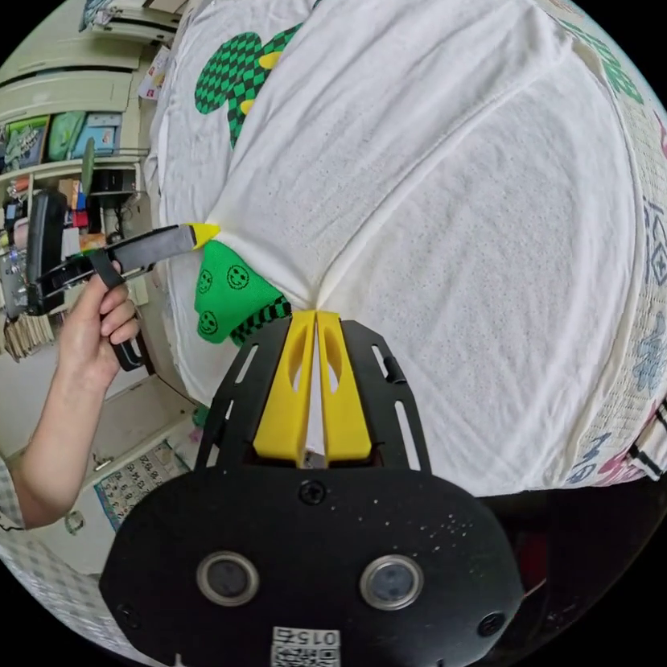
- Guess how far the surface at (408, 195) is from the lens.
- Roughly 0.132m.
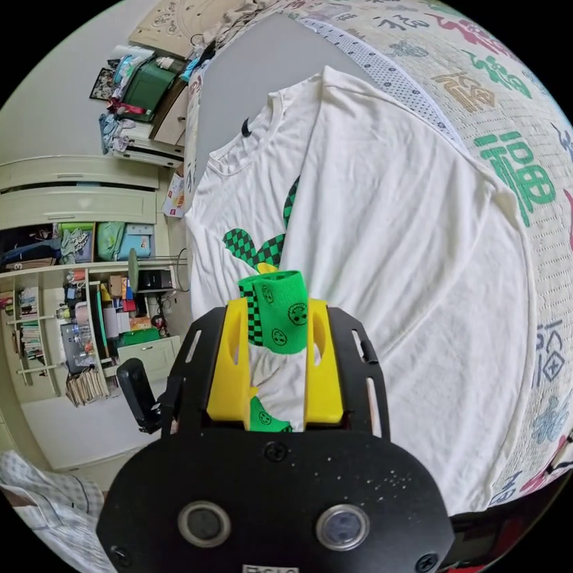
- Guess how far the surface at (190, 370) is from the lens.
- Roughly 0.069m.
